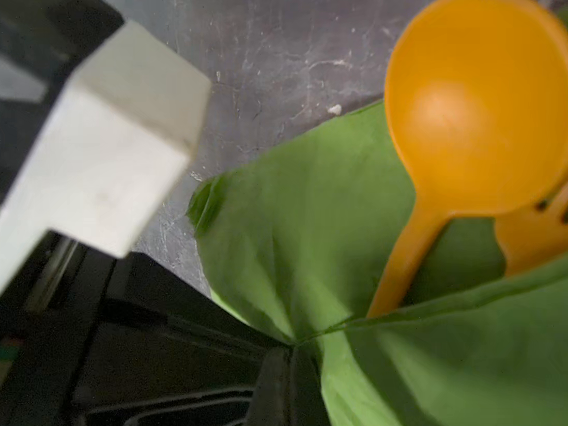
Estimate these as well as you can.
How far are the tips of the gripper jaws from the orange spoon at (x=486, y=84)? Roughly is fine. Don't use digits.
Eight centimetres.
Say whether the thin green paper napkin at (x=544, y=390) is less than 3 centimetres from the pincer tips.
Nope.
